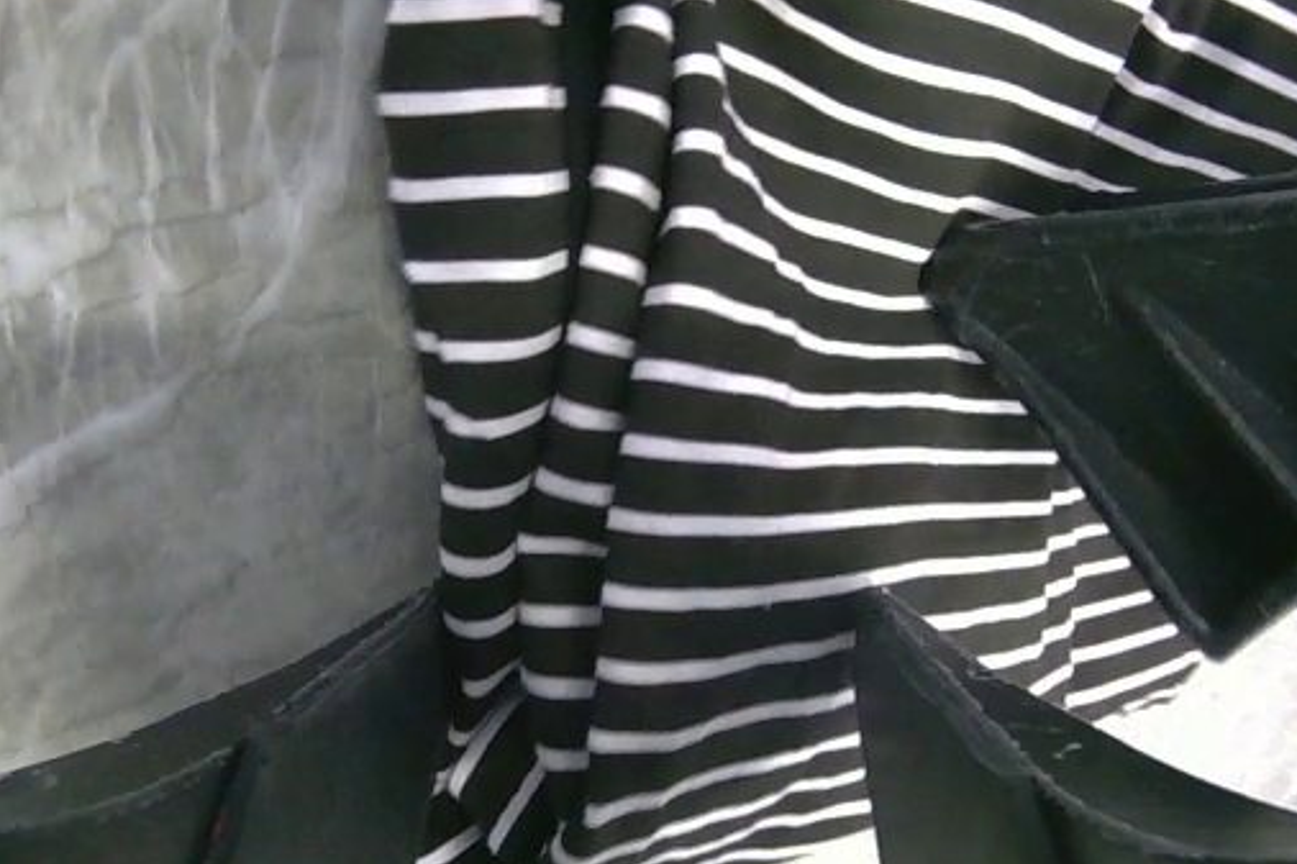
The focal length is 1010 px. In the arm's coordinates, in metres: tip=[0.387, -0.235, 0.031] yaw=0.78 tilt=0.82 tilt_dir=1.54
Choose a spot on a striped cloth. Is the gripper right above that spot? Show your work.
Striped cloth: pixel (695, 106)
Going straight down, the gripper lands at: (648, 610)
Offset right in the image ≈ 0.005 m
Offset up in the image ≈ 0.070 m
Image right, in the arm's axes = (cos(yaw), sin(yaw)) = (cos(0.78), sin(0.78)) = (0.711, 0.703)
Image up, in the arm's axes = (-sin(yaw), cos(yaw)) = (-0.703, 0.711)
Move = offset right × image right + offset up × image up = 0.005 × (0.711, 0.703) + 0.070 × (-0.703, 0.711) = (-0.046, 0.053) m
Goal = tip + move = (0.387, -0.235) + (-0.046, 0.053) = (0.341, -0.182) m
Distance to move = √((-0.046)² + 0.053²) = 0.070 m
Lined up (within 0.02 m)? 0.070 ≥ 0.02, so no
